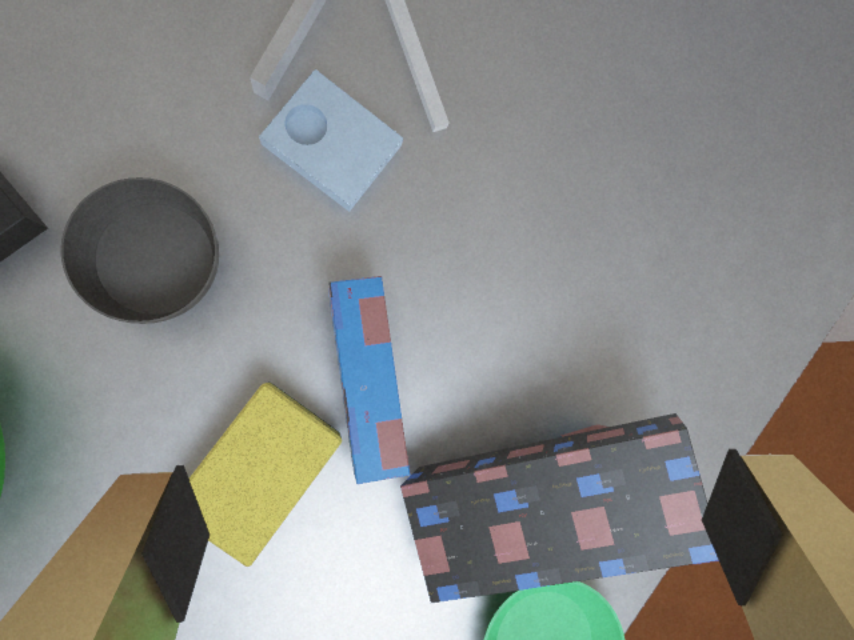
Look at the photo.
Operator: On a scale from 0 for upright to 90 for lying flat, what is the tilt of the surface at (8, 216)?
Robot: 89°
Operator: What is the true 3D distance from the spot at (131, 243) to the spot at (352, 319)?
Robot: 0.16 m
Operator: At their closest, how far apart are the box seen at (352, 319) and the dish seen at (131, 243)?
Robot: 0.07 m
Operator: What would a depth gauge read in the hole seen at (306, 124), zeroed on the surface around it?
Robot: 0.01 m
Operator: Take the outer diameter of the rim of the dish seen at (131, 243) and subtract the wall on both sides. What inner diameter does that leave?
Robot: 0.09 m
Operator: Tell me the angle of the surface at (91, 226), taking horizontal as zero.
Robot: 75°
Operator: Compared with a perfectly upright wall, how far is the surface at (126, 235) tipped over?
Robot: 90°
